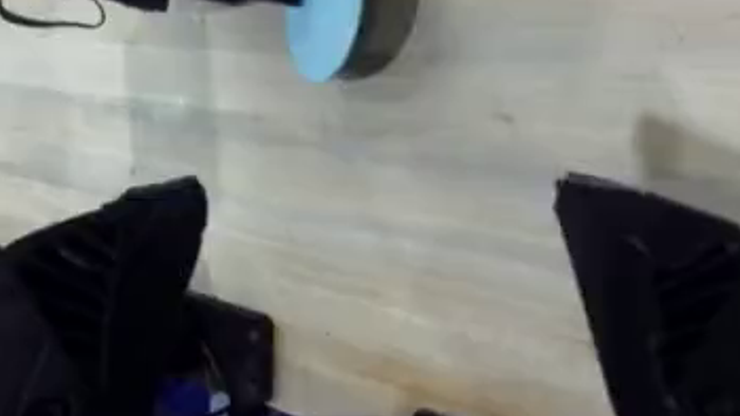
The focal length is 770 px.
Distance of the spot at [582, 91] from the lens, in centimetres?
Roughly 42.4 centimetres
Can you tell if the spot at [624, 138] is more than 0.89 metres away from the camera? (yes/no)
No
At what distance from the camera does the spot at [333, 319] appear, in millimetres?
Roughly 559 millimetres
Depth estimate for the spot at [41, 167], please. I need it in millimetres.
Roughly 749 millimetres
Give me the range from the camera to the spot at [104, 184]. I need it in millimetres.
Roughly 693 millimetres
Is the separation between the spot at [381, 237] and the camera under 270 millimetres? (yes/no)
No
